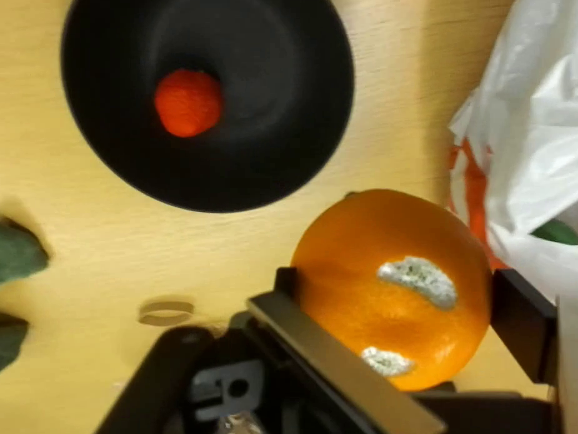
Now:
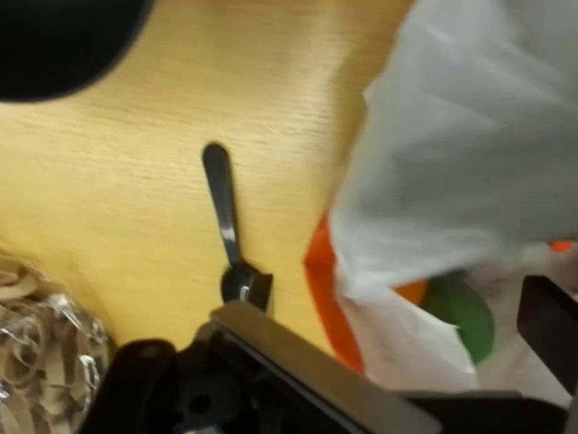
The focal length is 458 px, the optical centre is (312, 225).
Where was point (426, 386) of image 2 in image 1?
[568, 286]
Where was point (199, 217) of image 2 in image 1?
hidden
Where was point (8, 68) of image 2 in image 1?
[241, 187]
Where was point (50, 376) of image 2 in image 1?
hidden
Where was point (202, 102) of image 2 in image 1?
[337, 168]
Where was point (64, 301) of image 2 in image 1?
hidden
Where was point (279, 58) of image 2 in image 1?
[385, 124]
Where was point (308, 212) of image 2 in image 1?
hidden
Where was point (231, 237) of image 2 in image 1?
hidden
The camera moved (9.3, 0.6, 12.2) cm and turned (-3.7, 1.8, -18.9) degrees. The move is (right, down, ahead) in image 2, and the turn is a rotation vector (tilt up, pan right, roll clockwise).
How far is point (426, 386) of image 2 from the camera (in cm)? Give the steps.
In image 1: (568, 286)
Lens distortion: small
Without the rotation = (568, 286) rotated by (3.7, -1.8, 18.9) degrees = (519, 331)
Parallax in x = 519 − 426 = 93 px
Pixels from centre = 519 − 312 = 207 px
Depth = (focal length × move right − pixels from centre × move ahead) / parallax = (458 × 9.3 − 207 × 12.2) / 93 = (4259.4 − 2525.4) / 93 = 1734 / 93 = 18.6 cm
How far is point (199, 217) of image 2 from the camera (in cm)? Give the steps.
In image 1: hidden, so can't triangulate
Depth by eye ≈ 32.8 cm
